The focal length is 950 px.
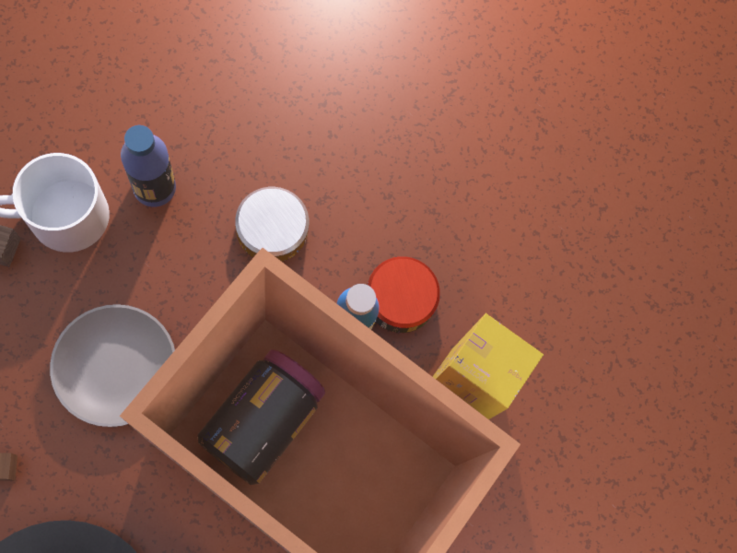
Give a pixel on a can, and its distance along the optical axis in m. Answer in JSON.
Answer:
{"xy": [404, 294], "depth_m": 1.084}

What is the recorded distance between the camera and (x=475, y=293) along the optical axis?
113.0 centimetres

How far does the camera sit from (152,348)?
1066mm

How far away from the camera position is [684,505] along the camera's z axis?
108.6cm

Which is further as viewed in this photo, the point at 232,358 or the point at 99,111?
the point at 99,111

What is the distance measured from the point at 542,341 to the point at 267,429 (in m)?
0.351

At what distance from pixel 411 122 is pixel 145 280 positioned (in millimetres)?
379

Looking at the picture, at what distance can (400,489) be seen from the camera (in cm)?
105.5

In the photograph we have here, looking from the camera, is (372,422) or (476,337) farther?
(372,422)

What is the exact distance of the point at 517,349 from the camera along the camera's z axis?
92.7cm

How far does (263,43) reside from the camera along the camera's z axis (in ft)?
3.908

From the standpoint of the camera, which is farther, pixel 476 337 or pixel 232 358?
pixel 232 358

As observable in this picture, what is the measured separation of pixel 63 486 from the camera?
102.3cm

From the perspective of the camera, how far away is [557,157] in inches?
46.83

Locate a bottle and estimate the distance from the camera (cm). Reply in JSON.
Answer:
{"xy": [147, 167], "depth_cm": 101.6}

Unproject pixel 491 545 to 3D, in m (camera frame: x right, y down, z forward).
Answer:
(0.137, 0.298, 1.052)

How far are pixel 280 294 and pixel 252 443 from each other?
0.530ft

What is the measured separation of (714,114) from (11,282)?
895 millimetres

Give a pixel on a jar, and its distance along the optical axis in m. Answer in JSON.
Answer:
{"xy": [262, 417], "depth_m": 0.979}

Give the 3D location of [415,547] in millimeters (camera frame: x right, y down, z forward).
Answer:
(45, 262, 917)
